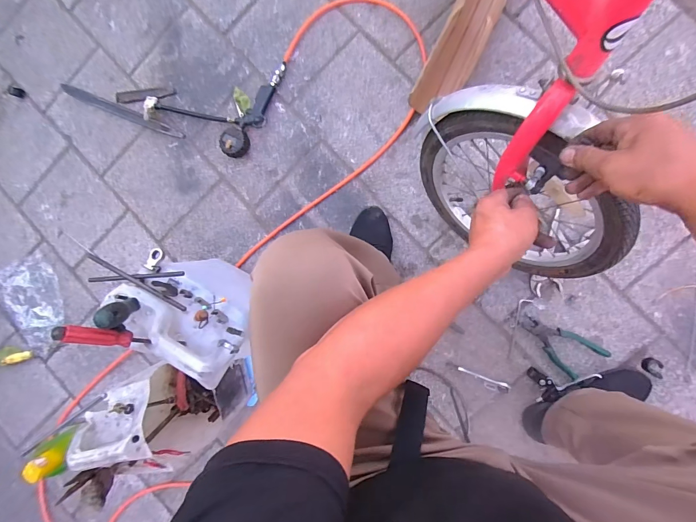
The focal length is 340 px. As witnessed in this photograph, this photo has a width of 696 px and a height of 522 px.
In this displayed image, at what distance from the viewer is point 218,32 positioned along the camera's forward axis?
0.86 meters

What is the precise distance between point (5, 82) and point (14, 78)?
3.5 centimetres

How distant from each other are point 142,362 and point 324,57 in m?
0.93

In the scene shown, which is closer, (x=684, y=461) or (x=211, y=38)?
(x=684, y=461)

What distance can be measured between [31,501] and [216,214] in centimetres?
99.5

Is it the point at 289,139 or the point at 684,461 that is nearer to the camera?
the point at 684,461

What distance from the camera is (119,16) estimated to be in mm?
893

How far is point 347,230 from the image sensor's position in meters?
0.85

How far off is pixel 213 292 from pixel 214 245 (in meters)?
0.30

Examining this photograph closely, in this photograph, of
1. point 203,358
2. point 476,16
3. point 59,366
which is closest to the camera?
point 203,358

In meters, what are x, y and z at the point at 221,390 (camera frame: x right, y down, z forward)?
(-0.281, 0.287, 0.749)

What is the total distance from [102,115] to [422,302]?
40.55 inches

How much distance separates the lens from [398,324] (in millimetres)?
305

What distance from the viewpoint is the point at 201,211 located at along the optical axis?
89.1 cm

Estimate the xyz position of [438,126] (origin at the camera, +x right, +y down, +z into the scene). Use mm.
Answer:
(152, -226, 564)

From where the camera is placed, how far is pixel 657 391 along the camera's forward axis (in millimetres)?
768

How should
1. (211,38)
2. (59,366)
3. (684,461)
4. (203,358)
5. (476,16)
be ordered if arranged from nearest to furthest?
1. (684,461)
2. (203,358)
3. (476,16)
4. (211,38)
5. (59,366)

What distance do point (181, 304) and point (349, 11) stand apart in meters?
0.77

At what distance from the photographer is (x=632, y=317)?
76.4cm

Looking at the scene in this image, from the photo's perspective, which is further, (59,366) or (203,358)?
(59,366)

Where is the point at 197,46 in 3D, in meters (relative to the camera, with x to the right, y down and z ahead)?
(-0.388, -0.554, 0.868)

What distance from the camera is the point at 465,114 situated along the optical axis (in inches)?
20.21

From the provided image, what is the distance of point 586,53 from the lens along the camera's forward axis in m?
0.34
